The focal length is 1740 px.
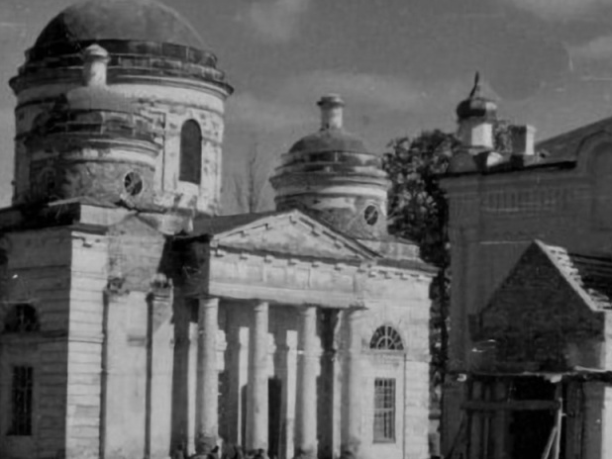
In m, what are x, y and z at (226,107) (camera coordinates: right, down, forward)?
(-2.33, -3.57, 50.82)

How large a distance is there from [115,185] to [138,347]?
14.2 ft

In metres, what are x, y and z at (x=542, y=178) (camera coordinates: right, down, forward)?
(4.21, -0.91, 31.30)

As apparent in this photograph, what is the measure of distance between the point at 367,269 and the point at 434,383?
8321 mm

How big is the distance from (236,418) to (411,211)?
10.5 m

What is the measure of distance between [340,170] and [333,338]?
20.6ft

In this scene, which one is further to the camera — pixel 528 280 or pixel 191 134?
pixel 191 134

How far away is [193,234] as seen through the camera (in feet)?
145

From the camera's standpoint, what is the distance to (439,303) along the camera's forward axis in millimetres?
53757

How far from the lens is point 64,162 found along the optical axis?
1763 inches

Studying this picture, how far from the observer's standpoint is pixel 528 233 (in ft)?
104

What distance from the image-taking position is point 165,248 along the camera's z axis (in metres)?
44.2

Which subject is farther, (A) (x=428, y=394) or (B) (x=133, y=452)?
(A) (x=428, y=394)

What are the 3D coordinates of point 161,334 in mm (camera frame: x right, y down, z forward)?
(-3634, 2661, 43742)

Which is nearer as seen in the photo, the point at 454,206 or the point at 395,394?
the point at 454,206

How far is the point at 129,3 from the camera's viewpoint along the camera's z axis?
163ft

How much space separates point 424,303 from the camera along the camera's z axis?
5151 centimetres

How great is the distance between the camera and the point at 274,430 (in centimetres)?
4737

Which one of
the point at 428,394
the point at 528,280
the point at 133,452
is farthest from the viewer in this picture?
the point at 428,394

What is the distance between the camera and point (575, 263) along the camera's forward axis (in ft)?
97.4

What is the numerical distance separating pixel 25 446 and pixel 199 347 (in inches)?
203

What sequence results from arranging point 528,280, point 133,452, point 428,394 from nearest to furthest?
point 528,280, point 133,452, point 428,394

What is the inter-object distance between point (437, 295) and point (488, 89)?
22143 millimetres
